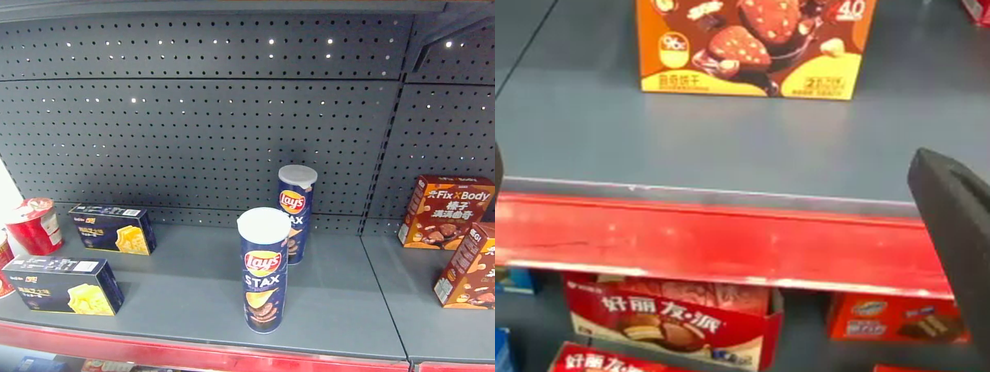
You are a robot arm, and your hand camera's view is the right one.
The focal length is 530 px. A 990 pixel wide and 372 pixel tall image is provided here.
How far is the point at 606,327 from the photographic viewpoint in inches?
24.70

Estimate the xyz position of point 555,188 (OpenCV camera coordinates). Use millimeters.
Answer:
(-99, 2, 274)

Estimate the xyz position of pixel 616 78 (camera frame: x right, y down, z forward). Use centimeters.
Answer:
(-8.4, -7.1, 35.0)

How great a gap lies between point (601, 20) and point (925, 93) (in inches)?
9.63

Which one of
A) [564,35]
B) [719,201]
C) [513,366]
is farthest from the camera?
[513,366]

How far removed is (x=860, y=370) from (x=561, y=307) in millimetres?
375

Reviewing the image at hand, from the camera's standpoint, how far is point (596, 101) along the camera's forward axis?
12.98 inches

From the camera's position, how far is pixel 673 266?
0.28 m

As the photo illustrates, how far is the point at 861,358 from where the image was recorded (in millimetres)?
670

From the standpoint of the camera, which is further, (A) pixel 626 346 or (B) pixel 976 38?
(A) pixel 626 346

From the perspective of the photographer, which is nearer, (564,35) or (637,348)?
(564,35)

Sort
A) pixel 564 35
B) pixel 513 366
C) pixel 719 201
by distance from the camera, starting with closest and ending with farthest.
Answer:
1. pixel 719 201
2. pixel 564 35
3. pixel 513 366

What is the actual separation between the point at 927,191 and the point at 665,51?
0.745 ft

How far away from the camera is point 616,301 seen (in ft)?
1.95

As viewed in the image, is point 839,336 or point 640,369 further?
point 839,336

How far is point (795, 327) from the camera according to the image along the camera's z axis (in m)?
0.69

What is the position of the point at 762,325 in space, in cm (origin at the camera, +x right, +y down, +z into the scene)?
(2.1, 15.0, 58.5)

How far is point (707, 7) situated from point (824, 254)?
5.85 inches

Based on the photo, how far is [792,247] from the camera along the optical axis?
0.927 feet

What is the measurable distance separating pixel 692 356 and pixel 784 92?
400 millimetres

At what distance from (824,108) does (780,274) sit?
0.376ft

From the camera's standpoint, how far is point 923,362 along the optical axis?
673mm

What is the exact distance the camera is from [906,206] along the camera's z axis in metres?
0.29
